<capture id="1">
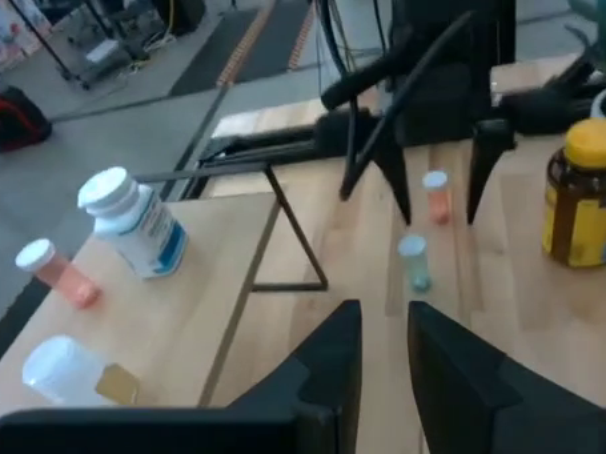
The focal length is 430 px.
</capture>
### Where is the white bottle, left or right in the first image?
left

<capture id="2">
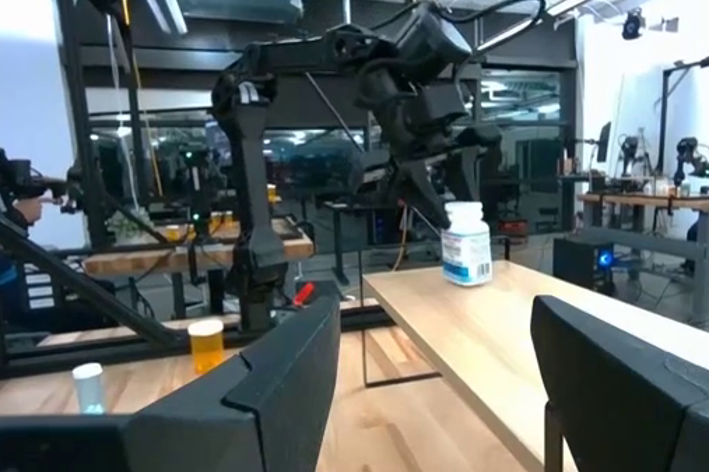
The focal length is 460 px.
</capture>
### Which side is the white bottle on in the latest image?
right

